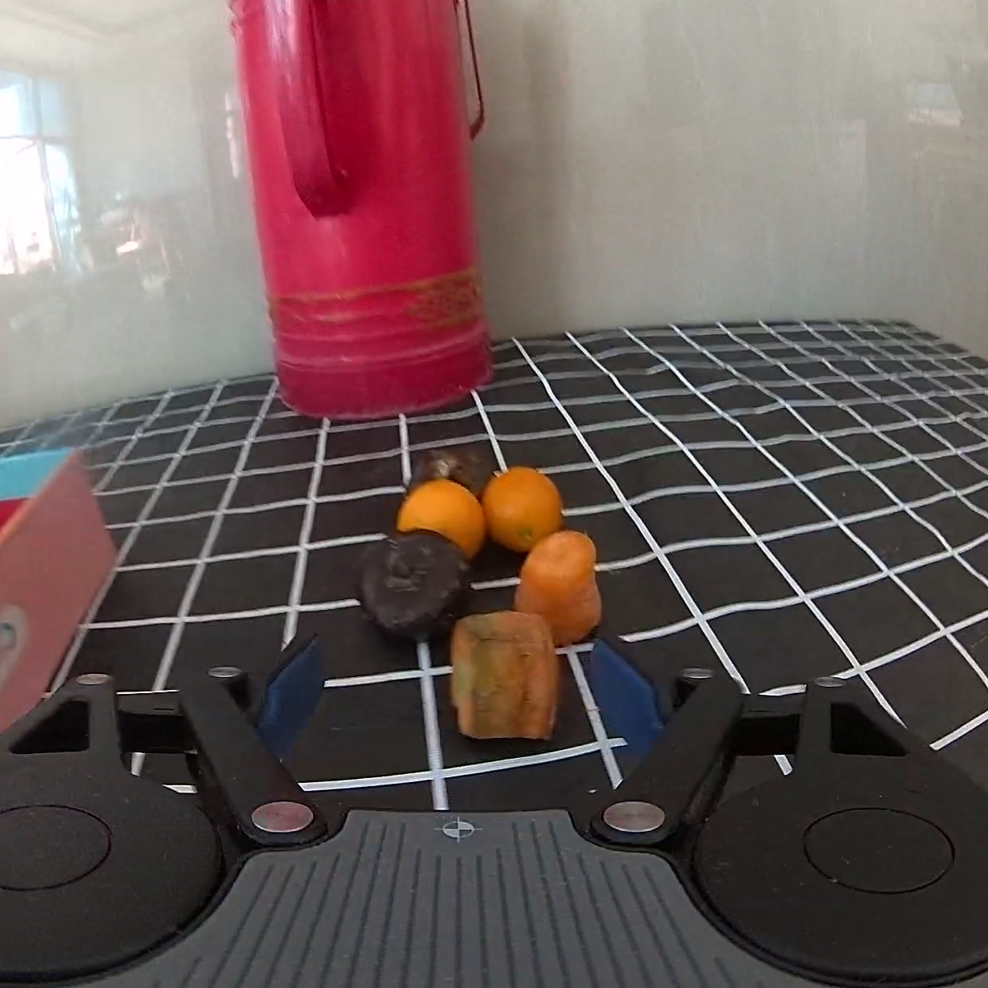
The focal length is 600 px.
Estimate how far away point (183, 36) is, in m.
0.321
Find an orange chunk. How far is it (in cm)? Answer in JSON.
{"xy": [558, 587], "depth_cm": 17.2}
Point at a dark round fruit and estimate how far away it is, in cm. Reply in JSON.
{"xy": [413, 582], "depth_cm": 18.2}
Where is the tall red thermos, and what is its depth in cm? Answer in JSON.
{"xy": [372, 186], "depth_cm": 28.3}
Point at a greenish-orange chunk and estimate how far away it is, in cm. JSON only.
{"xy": [504, 687], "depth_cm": 14.1}
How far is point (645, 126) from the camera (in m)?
0.403
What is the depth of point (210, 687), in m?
0.089
